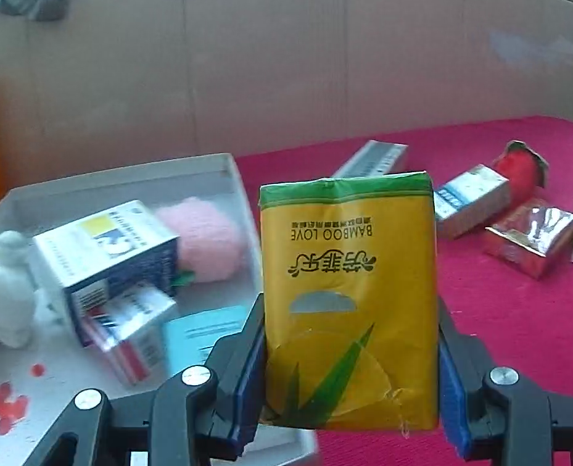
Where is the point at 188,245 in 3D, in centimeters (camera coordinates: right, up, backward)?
(-6.1, -0.9, -23.3)

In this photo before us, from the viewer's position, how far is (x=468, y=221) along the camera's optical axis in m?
0.273

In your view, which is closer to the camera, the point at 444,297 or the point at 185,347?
the point at 185,347

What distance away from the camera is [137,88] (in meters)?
0.392

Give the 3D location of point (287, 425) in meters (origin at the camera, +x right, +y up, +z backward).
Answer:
(-0.002, -0.055, -0.099)

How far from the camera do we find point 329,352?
0.313ft

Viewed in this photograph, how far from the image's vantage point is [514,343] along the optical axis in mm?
185

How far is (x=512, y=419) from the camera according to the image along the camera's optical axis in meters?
0.059

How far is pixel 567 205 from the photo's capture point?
0.304 meters

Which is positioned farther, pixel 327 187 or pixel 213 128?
pixel 213 128

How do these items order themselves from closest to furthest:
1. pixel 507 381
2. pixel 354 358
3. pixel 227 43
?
pixel 507 381, pixel 354 358, pixel 227 43

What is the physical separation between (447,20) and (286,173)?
1.073ft

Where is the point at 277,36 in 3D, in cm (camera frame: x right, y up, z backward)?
(-1.7, 22.9, -40.6)

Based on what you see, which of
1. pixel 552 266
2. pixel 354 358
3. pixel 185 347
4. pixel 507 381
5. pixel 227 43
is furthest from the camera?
pixel 227 43

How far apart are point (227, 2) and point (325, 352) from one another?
40.7 cm

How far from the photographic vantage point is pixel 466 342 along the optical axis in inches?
3.42

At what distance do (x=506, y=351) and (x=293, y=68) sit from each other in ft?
1.261

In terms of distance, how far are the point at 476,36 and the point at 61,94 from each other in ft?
1.890

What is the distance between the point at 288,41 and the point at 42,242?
0.354m

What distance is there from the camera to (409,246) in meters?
0.098

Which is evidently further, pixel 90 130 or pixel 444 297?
pixel 90 130

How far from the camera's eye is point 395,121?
0.504 metres

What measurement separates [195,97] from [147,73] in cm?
6.5
